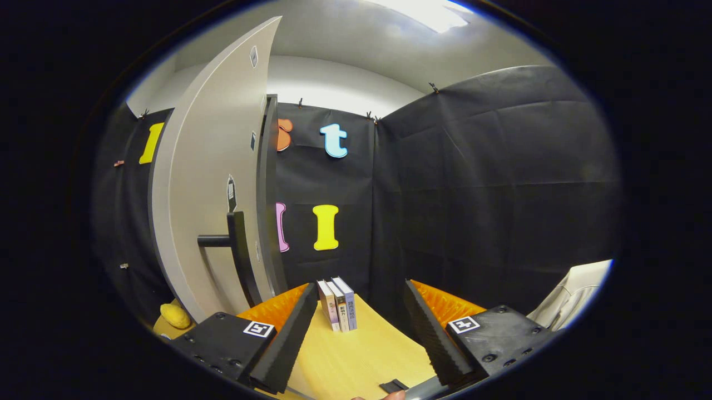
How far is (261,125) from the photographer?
338 millimetres

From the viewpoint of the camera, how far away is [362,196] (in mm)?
1077

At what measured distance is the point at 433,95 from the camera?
0.689m

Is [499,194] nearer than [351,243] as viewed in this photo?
Yes

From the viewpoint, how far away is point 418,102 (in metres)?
0.776

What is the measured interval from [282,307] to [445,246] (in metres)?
0.716

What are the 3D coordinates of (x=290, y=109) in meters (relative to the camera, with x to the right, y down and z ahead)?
(-0.403, -0.643, 0.873)

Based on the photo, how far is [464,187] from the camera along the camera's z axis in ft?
1.993

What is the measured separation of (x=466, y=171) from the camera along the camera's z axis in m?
0.598

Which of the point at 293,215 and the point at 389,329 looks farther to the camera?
the point at 293,215

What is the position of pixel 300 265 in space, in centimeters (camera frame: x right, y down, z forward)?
(-31.8, 38.2, 89.1)

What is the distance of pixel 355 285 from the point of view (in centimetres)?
102.8

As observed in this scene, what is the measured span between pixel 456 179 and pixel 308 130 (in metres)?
0.830

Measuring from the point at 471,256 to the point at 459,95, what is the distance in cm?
79.7

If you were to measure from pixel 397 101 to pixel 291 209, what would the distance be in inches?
54.63

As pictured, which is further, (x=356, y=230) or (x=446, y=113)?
(x=356, y=230)

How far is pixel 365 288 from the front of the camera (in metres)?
1.063
